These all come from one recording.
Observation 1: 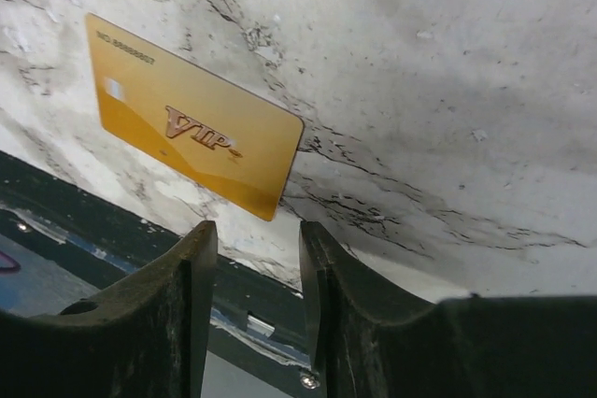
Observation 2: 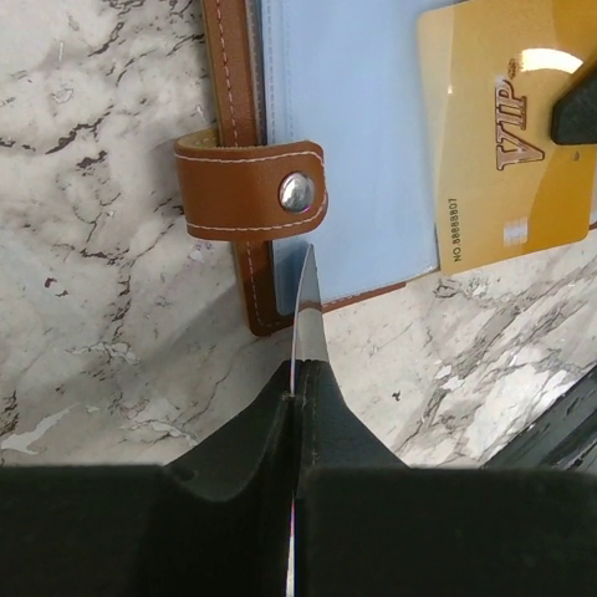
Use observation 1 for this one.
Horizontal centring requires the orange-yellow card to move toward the right.
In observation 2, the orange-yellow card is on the right.
